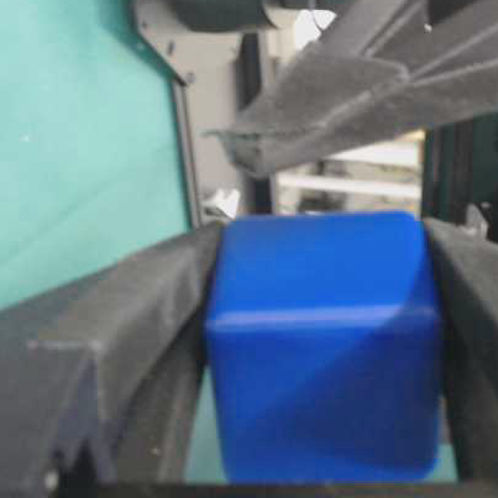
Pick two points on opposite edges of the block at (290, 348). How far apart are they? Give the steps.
Physical size: about 3.7 cm
Edge pixels: (208, 350), (439, 345)
Size in the image = sqrt((439 - 208)^2 + (350 - 345)^2) = 231 px
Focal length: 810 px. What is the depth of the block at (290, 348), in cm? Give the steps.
Distance = focal length * physical size / size in the image = 810 * 3.7 / 231 = 13.0 cm
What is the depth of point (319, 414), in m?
0.132
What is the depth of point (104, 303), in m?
0.104
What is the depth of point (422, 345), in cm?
12.8
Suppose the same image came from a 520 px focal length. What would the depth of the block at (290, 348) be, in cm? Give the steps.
Distance = focal length * physical size / size in the image = 520 * 3.7 / 231 = 8.3 cm
